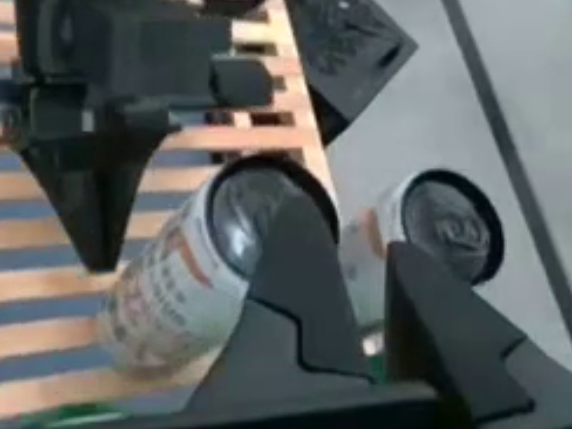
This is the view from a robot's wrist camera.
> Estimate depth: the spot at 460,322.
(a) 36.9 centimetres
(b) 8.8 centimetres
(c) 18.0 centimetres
(b) 8.8 centimetres
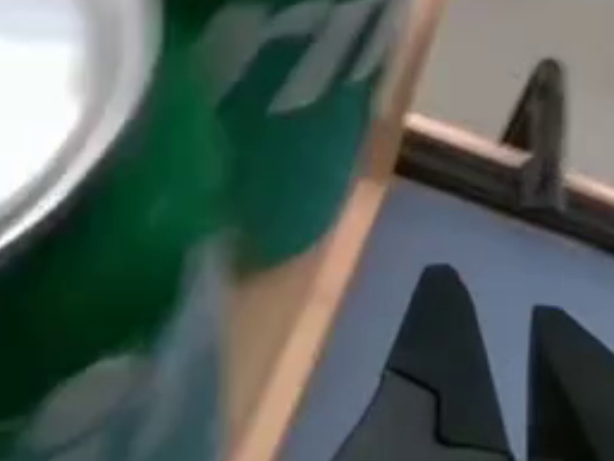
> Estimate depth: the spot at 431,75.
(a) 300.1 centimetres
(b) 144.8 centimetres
(b) 144.8 centimetres
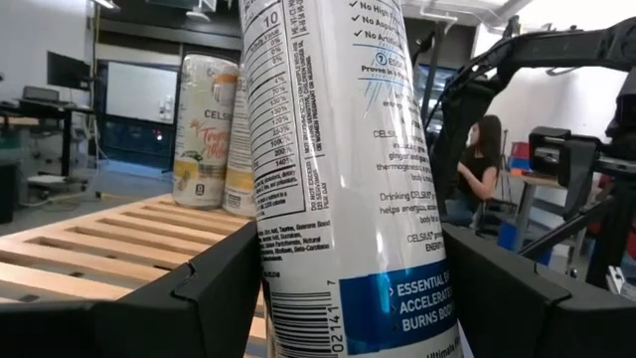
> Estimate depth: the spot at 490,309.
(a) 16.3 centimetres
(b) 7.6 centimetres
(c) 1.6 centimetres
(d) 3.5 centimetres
(b) 7.6 centimetres
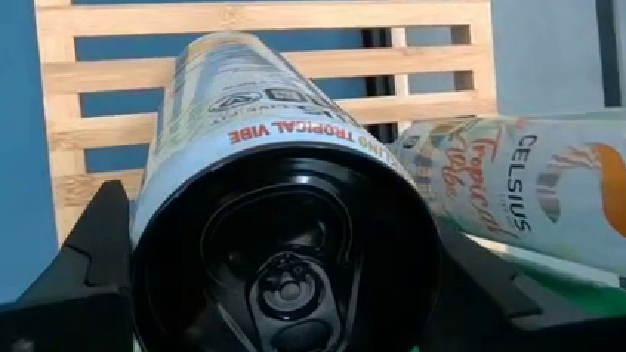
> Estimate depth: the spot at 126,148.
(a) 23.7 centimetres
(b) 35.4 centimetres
(a) 23.7 centimetres
